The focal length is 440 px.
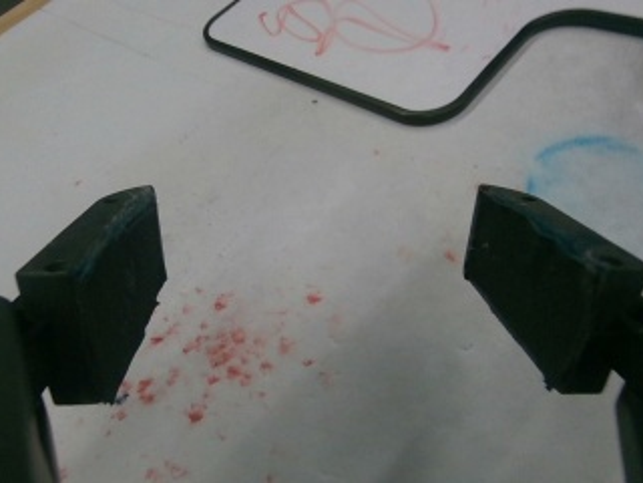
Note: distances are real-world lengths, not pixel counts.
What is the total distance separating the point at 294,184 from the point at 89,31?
0.22m

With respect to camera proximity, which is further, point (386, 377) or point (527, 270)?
point (386, 377)

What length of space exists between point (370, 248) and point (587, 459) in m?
0.08

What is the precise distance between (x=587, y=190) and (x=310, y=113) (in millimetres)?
109

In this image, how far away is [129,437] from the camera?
0.13m

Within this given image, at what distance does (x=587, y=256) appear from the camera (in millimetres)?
78

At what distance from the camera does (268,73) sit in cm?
21.4

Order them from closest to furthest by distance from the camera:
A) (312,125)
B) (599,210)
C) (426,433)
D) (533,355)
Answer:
(533,355) → (426,433) → (599,210) → (312,125)

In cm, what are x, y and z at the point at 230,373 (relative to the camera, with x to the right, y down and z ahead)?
(-2.9, 4.1, 13.5)

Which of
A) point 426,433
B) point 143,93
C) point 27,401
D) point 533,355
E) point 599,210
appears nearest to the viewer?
point 27,401

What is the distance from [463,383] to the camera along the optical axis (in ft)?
0.40

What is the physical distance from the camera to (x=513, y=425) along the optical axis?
4.48 inches

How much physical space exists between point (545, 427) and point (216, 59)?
0.22 metres

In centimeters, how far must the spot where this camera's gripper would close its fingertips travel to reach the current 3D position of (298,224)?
5.4

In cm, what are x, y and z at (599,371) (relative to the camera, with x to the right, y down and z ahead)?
(5.0, 2.3, 8.1)

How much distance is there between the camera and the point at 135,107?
0.731 feet

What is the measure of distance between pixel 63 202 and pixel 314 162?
0.390 ft

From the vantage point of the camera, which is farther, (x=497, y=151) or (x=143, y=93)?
(x=143, y=93)

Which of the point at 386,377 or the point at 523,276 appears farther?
the point at 386,377

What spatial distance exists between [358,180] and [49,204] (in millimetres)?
144

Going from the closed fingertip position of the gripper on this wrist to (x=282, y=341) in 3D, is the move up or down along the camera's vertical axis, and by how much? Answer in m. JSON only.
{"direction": "down", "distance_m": 0.036}

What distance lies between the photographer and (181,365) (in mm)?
139

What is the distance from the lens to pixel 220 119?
20.3 cm

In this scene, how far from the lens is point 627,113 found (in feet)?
0.52

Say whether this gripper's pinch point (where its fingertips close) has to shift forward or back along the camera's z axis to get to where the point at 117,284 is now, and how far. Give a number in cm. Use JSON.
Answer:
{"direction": "back", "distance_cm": 2.6}

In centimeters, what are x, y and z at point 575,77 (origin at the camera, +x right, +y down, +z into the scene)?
(9.7, -6.3, 17.3)

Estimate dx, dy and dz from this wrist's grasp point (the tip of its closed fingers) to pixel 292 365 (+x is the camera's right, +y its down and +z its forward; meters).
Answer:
(-0.007, 0.042, 0.025)
